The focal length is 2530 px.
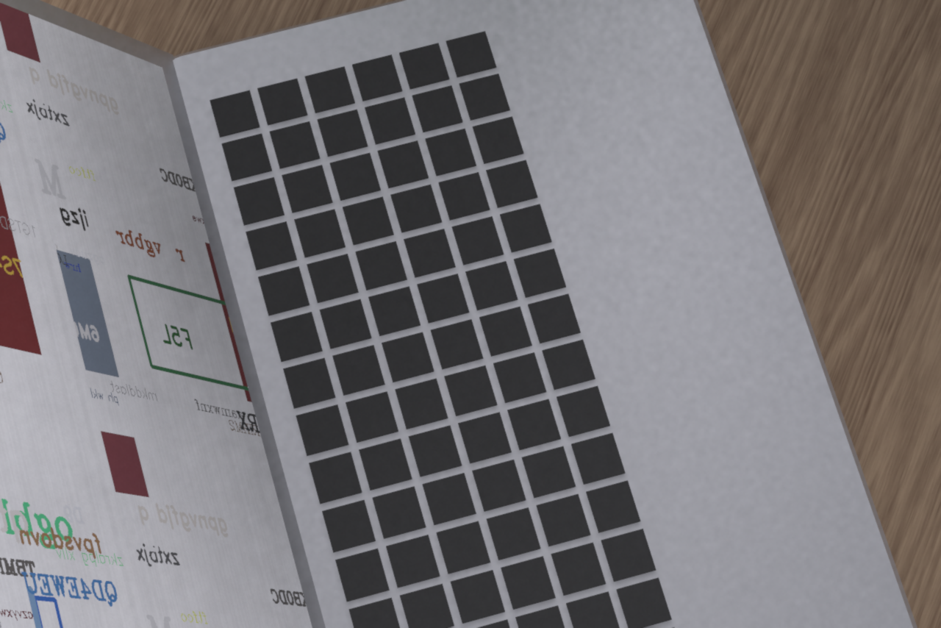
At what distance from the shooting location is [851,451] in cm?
93.4

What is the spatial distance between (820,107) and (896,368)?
0.111m

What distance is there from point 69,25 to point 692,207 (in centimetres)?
24.4

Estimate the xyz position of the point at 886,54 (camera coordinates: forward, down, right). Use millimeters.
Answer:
(1003, -103, 165)

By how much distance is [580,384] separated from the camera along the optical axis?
941mm

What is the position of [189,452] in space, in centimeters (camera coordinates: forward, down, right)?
(87.8, 4.8, -9.8)

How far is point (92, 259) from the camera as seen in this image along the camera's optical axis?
0.876 m

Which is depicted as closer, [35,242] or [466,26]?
[35,242]

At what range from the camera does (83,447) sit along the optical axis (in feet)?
2.705

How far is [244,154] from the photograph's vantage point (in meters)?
0.971

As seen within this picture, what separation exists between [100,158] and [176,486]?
128 mm

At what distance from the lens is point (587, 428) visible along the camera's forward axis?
0.934 meters

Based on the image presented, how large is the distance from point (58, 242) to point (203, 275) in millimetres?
86

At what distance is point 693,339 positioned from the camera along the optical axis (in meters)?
0.948

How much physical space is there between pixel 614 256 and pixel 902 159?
0.406ft

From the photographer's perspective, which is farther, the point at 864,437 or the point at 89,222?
the point at 864,437

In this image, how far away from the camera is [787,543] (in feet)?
3.022

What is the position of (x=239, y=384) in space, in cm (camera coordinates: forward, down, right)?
(92.6, 2.6, -8.5)

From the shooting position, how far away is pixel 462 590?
91.3 cm

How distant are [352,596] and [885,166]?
0.270m
